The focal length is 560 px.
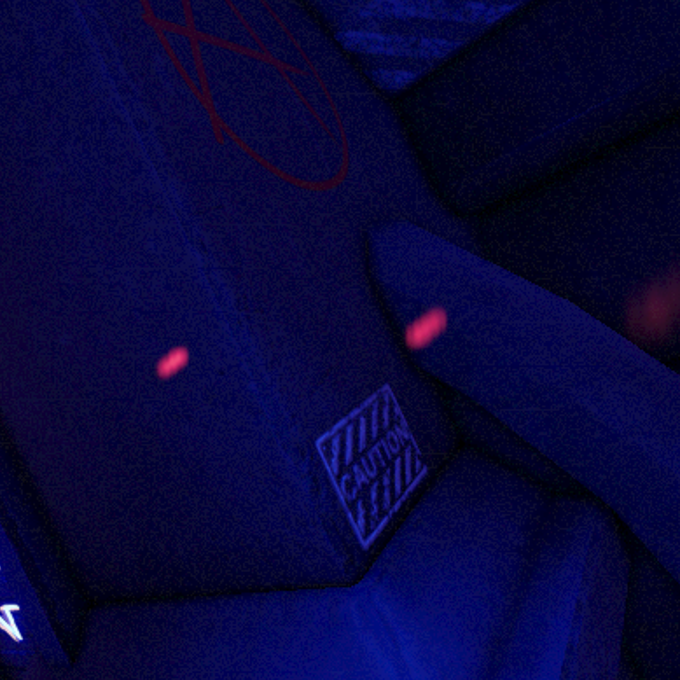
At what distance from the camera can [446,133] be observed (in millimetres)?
5114

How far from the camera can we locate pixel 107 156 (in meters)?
2.66

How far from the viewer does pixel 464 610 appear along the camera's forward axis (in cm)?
275

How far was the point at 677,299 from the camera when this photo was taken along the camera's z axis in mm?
5042

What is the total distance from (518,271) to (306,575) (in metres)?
3.80

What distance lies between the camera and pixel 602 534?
344 centimetres

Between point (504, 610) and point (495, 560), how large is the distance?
0.32 meters

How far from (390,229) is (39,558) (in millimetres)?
3528

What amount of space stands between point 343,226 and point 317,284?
25.8 inches

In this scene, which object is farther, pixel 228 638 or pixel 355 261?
pixel 355 261

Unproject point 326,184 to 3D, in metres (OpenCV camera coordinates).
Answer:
(-0.11, -1.03, 3.72)

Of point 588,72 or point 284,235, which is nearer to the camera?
point 284,235

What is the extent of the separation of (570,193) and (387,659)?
423 cm

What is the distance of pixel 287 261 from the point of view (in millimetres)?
3082

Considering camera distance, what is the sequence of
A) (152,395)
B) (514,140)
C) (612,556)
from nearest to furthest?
(152,395) → (612,556) → (514,140)

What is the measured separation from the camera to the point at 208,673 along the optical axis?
9.86 feet

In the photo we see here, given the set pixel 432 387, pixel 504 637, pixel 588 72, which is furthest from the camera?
pixel 588 72

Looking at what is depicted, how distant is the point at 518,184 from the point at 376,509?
3.50 metres

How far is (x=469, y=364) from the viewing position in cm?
363

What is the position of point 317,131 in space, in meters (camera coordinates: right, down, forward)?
(-0.17, -1.43, 3.87)

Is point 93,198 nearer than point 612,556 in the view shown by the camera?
Yes

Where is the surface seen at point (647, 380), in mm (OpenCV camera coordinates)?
(1831, 246, 3592)

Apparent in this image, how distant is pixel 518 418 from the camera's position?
3.58 meters
